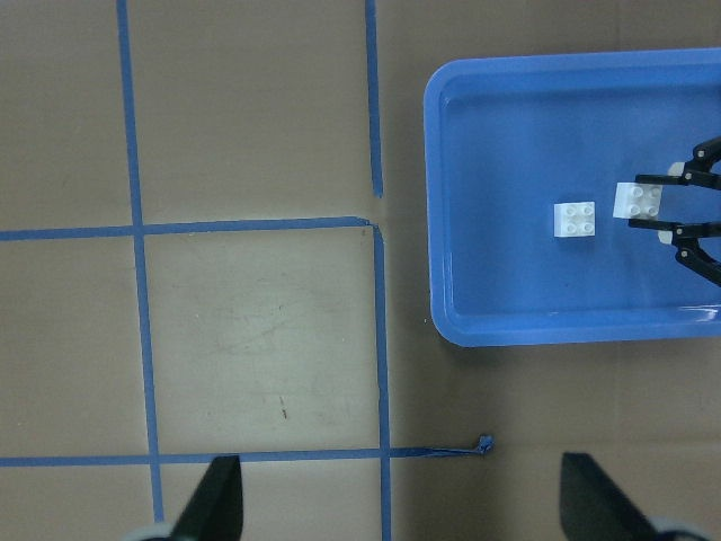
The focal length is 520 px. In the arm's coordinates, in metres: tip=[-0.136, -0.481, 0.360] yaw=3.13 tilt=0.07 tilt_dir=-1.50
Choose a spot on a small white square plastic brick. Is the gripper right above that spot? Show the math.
Small white square plastic brick: pixel (575, 219)
Going straight down, the gripper lands at: (381, 312)
Offset right in the image ~ 0.185 m
Offset up in the image ~ 0.087 m
Image right, in the arm's axes = (cos(yaw), sin(yaw)) = (cos(3.13), sin(3.13)) = (-1.000, 0.012)
Image up, in the arm's axes = (-sin(yaw), cos(yaw)) = (-0.012, -1.000)
Move = offset right * image right + offset up * image up = 0.185 * (-1.000, 0.012) + 0.087 * (-0.012, -1.000) = (-0.186, -0.085) m
New position = tip + move = (-0.136, -0.481) + (-0.186, -0.085) = (-0.322, -0.566) m
Distance to move = sqrt((-0.186)**2 + (-0.085)**2) = 0.205 m
Lined up (within 0.02 m)? 0.205 >= 0.02, so no
